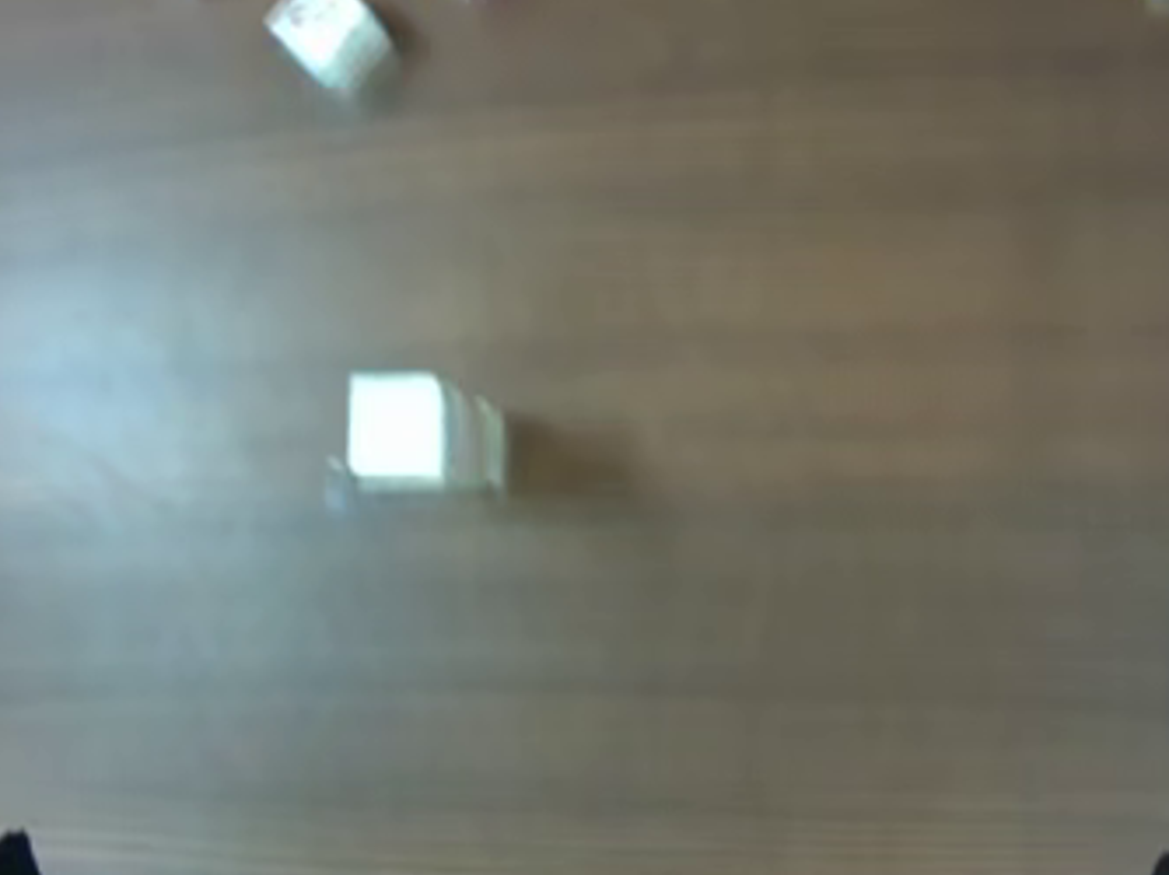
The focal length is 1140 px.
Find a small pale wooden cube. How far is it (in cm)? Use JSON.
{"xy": [323, 22], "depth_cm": 44.3}
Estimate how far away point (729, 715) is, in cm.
42.7
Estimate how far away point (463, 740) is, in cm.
44.2
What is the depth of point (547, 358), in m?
0.45
